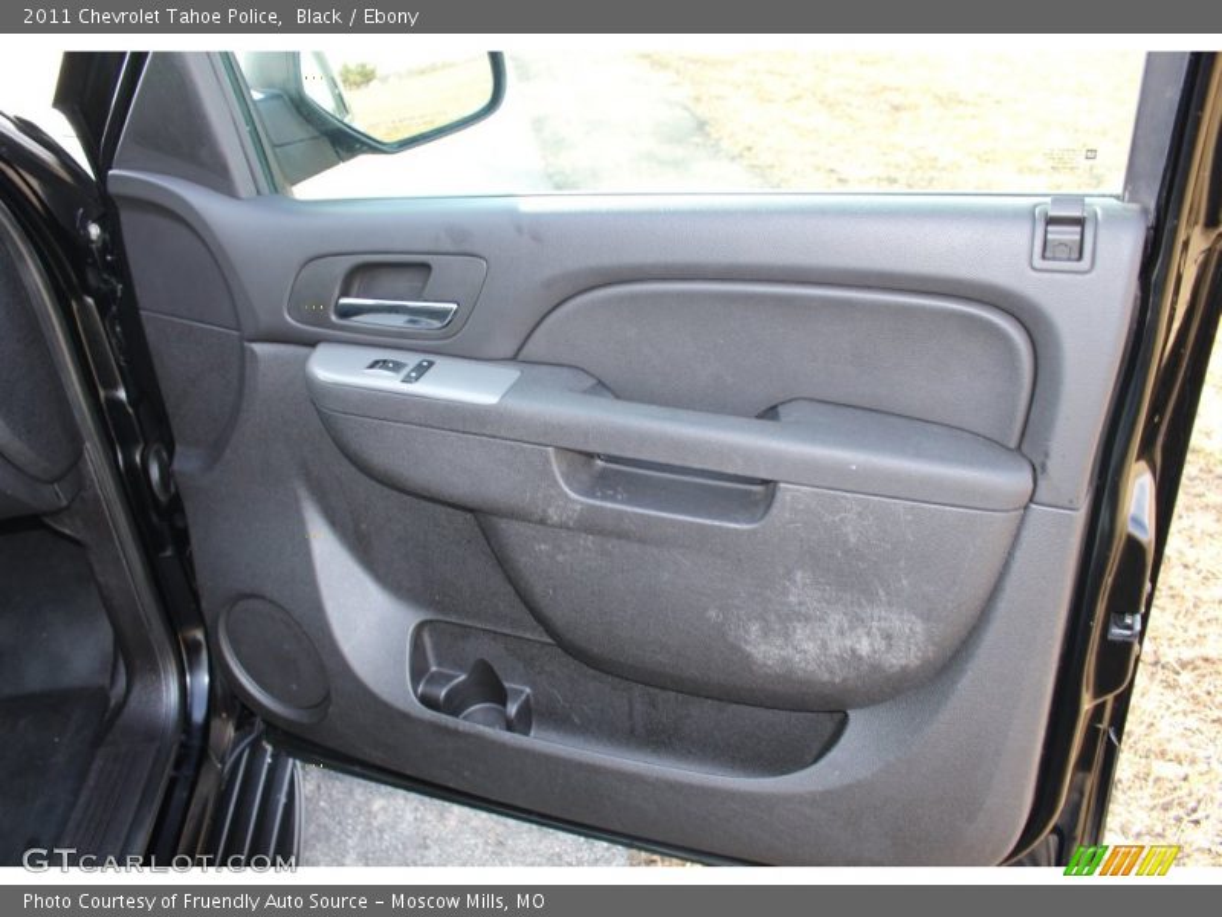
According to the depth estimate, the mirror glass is 1.55 meters from the camera.
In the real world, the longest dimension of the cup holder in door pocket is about 0.11 meters.
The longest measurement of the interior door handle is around 0.11 meters.
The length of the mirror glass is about 0.18 meters.
